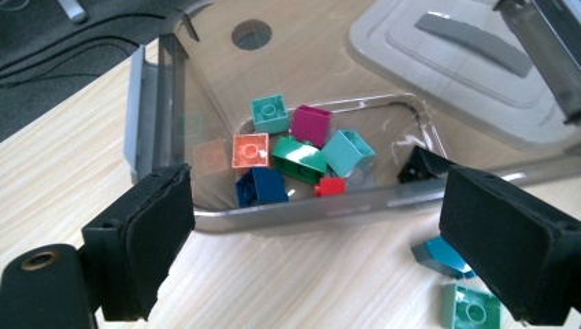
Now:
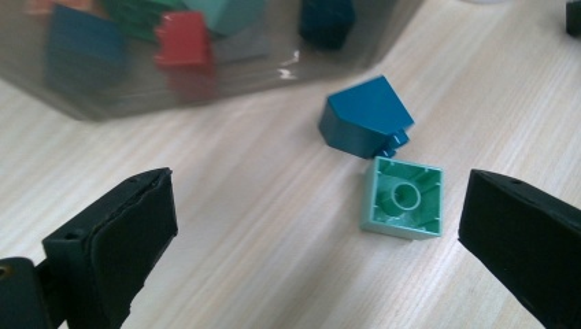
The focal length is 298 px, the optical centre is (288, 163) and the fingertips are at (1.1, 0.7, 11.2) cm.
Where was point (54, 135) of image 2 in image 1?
[240, 241]
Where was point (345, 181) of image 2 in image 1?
[431, 290]
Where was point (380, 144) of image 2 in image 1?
[457, 273]
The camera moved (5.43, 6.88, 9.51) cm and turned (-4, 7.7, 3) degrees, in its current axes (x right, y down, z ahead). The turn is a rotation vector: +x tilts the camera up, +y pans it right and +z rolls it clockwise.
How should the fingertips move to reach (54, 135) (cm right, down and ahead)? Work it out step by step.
In image 1: (240, 241)
Lens distortion: small
Corrected for the turn = (240, 241) rotated by (4, -7.7, -3) degrees = (203, 225)
Disparity in x = 203 − 54 = 149 px
Pixels from centre = 203 − 288 = -85 px
Depth = (focal length × move right − pixels from centre × move ahead) ÷ disparity = (298 × 5.43 − (-85) × 9.51) ÷ 149 = (1618.14 − (-808.35)) ÷ 149 = 2426.49 ÷ 149 = 16.3 cm
Right of the camera ≈ -13.0 cm
Down from the camera ≈ -1.6 cm
Offset = (right, down, depth) − fingertips = (-13.0, -1.6, 16.3) − (1.1, 0.7, 11.2) = (-14.1, -2.3, 5.1) cm
Between the fingers? no
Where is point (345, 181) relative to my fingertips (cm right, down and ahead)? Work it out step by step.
In image 1: (431, 290)
Lens distortion: small
Corrected for the turn = (431, 290) rotated by (4, -7.7, -3) degrees = (387, 254)
Disparity in y = 254 − 181 = 73 px
Pixels from centre = 254 − 163 = 91 px
Depth = (focal length × move down − pixels from centre × move ahead) ÷ disparity = (298 × 6.88 − 91 × 9.51) ÷ 73 = (2050.24 − 865.41) ÷ 73 = 1184.83 ÷ 73 = 16.2 cm
Right of the camera = (x − centre x) × depth ÷ focal length = (345 − 288) × 16.2 ÷ 298 = 3.1 cm
Down from the camera = (y − centre y) × depth ÷ focal length = (181 − 163) × 16.2 ÷ 298 = 1.0 cm
Offset = (right, down, depth) − fingertips = (3.1, 1.0, 16.2) − (1.1, 0.7, 11.2) = (2.0, 0.3, 5.0) cm
Between the fingers? no
